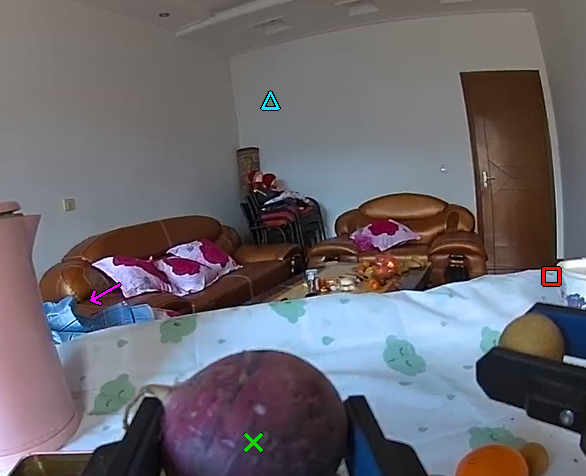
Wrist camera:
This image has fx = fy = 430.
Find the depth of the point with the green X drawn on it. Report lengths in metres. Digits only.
0.08
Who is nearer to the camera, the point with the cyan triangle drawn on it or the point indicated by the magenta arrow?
point indicated by the magenta arrow
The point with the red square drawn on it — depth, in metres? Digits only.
0.52
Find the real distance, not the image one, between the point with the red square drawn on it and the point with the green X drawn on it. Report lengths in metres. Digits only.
0.58
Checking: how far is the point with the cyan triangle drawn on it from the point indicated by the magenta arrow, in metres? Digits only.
3.34
